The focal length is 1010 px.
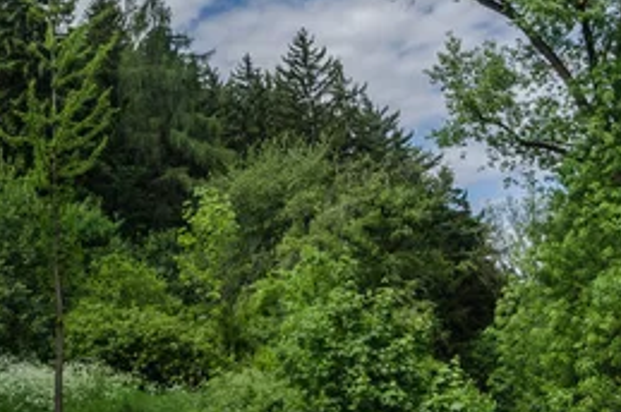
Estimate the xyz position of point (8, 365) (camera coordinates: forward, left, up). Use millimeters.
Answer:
(20608, 6228, -3291)

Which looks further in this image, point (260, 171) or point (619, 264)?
point (260, 171)

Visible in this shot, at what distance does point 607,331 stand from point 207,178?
73.7ft

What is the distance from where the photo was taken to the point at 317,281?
81.9ft

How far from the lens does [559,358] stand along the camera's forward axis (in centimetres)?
2453

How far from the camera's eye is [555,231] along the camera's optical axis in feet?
82.1

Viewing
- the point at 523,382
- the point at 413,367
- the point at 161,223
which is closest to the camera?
the point at 413,367

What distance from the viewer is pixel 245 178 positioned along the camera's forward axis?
119 ft

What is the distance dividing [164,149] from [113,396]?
80.2 ft

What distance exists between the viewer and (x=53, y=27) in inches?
648

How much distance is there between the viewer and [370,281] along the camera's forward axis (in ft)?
109

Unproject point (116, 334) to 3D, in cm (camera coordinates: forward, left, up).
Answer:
(2398, 463, -304)

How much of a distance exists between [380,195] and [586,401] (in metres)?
12.2

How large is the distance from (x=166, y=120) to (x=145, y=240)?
5.85 m

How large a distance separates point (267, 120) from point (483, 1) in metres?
25.7

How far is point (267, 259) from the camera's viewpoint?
111 ft

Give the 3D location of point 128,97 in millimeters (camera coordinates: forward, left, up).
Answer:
(42692, 7801, 4665)

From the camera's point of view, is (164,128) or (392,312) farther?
(164,128)

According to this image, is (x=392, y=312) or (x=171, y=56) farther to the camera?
(x=171, y=56)

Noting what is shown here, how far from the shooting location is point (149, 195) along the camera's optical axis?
42780 millimetres

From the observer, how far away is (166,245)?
128ft

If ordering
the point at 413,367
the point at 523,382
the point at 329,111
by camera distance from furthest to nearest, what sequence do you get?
1. the point at 329,111
2. the point at 523,382
3. the point at 413,367

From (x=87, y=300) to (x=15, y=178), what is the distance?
5.59 m
